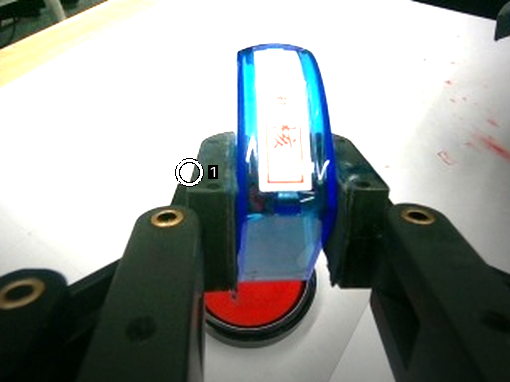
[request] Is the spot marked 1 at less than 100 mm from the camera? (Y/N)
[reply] N
